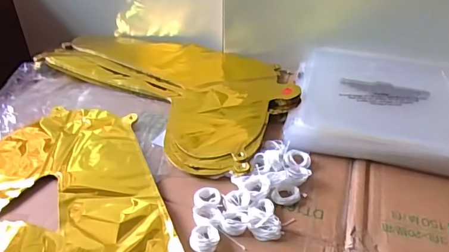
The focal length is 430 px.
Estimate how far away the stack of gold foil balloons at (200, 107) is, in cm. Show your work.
Edge pixels: (73, 39), (247, 171)
Physical size ≈ 32.5 cm
Apparent size = √((247 − 73)² + (171 − 39)²) = 218 px
Distance from the camera = focal length × physical size / apparent size = 430 × 32.5 / 218 = 64.1 cm
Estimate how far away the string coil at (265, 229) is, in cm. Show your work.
Edge pixels: (247, 227), (281, 227)
Physical size ≈ 3.3 cm
Apparent size = 281 − 247 = 34 px
Distance from the camera = focal length × physical size / apparent size = 430 × 3.3 / 34 = 41.7 cm
